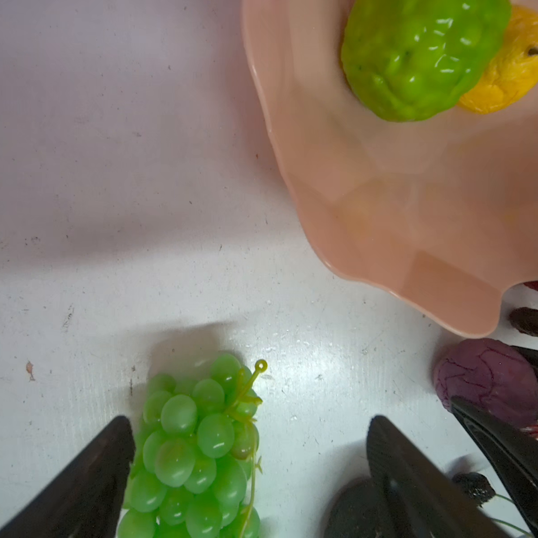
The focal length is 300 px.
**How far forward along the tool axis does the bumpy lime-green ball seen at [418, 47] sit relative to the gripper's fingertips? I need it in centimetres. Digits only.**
10

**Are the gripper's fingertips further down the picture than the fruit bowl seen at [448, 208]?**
yes

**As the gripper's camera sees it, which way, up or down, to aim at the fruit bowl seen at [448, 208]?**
up

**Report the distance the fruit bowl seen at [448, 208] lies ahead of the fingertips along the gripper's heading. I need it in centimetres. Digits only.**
14

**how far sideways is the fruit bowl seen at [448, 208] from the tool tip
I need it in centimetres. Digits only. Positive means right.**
14

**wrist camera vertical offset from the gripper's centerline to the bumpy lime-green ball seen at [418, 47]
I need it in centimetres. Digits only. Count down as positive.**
-11

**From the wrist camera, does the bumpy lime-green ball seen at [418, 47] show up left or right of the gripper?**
right

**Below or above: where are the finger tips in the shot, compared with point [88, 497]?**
above

